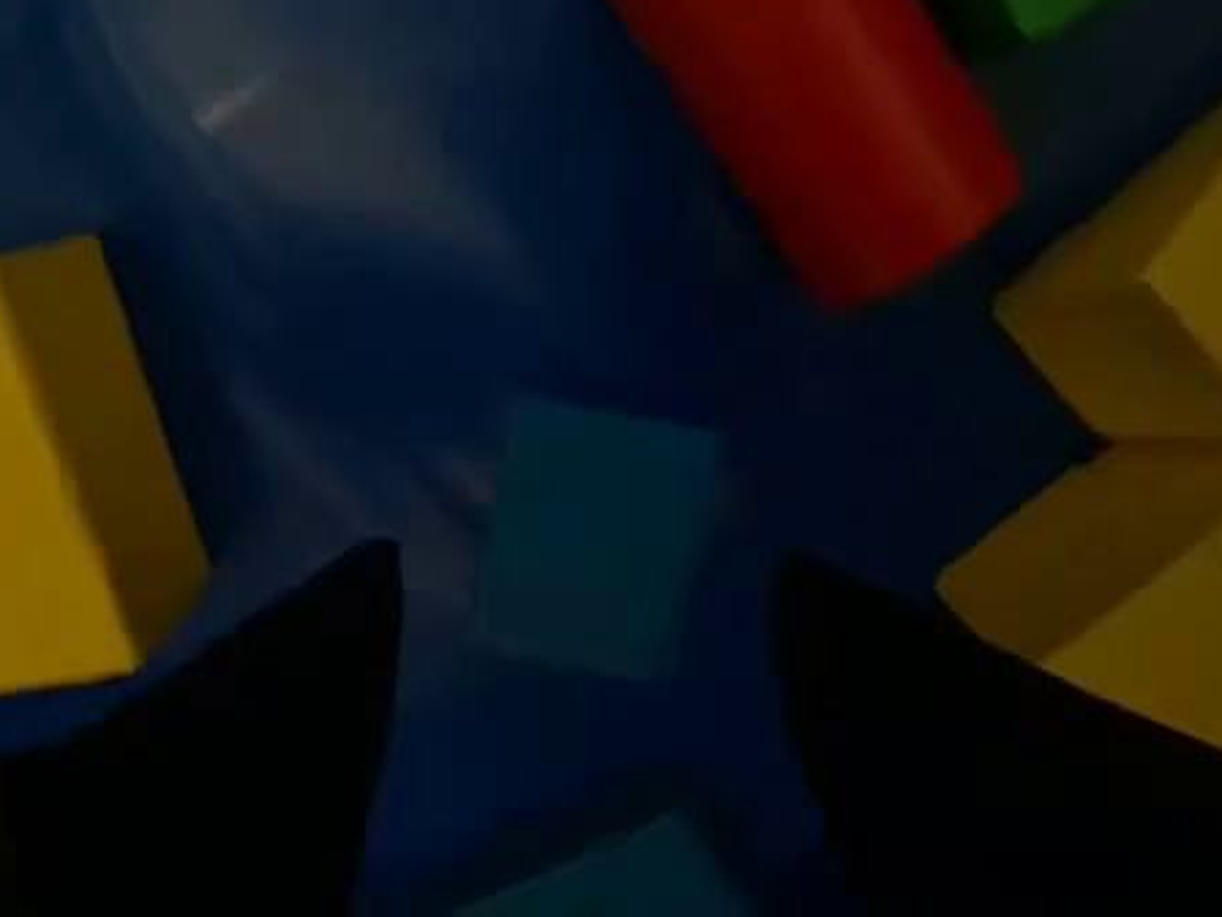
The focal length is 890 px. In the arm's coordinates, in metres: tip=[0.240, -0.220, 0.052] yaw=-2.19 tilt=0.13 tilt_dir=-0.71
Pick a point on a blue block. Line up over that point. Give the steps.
Blue block: pixel (593, 533)
Going straight down, the gripper lands at: (573, 503)
Gap right in the image ~ 0.003 m
Gap up in the image ~ -0.005 m
Image right, in the arm's axes = (cos(yaw), sin(yaw)) = (cos(-2.19), sin(-2.19)) = (-0.580, -0.814)
Image up, in the arm's axes = (-sin(yaw), cos(yaw)) = (0.814, -0.580)
Move = gap right * image right + gap up * image up = 0.003 * (-0.580, -0.814) + (-0.005) * (0.814, -0.580) = (-0.006, 0.000) m
Target = tip + move = (0.240, -0.220) + (-0.006, 0.000) = (0.234, -0.220) m
Length of the move = sqrt((-0.006)**2 + 0.000**2) = 0.006 m
Lined up before the move (within 0.02 m)? 0.006 < 0.02, so yes
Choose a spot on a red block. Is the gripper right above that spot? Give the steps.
Red block: pixel (811, 99)
Going straight down, the gripper lands at: (573, 503)
Gap right in the image ~ 0.028 m
Gap up in the image ~ 0.058 m
Image right, in the arm's axes = (cos(yaw), sin(yaw)) = (cos(-2.19), sin(-2.19)) = (-0.580, -0.814)
Image up, in the arm's axes = (-sin(yaw), cos(yaw)) = (0.814, -0.580)
Move = gap right * image right + gap up * image up = 0.028 * (-0.580, -0.814) + 0.058 * (0.814, -0.580) = (0.031, -0.056) m
Target = tip + move = (0.240, -0.220) + (0.031, -0.056) = (0.271, -0.276) m
Length of the move = sqrt(0.031**2 + (-0.056)**2) = 0.064 m
Lined up (within 0.02 m)? 0.064 >= 0.02, so no
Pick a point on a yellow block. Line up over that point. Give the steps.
Yellow block: pixel (6, 454)
Going straight down, the gripper lands at: (573, 503)
Gap right in the image ~ -0.079 m
Gap up in the image ~ 0.011 m
Image right, in the arm's axes = (cos(yaw), sin(yaw)) = (cos(-2.19), sin(-2.19)) = (-0.580, -0.814)
Image up, in the arm's axes = (-sin(yaw), cos(yaw)) = (0.814, -0.580)
Move = gap right * image right + gap up * image up = -0.079 * (-0.580, -0.814) + 0.011 * (0.814, -0.580) = (0.055, 0.058) m
Target = tip + move = (0.240, -0.220) + (0.055, 0.058) = (0.295, -0.162) m
Length of the move = sqrt(0.055**2 + 0.058**2) = 0.080 m
Lined up before the move (within 0.02 m)? 0.080 >= 0.02, so no
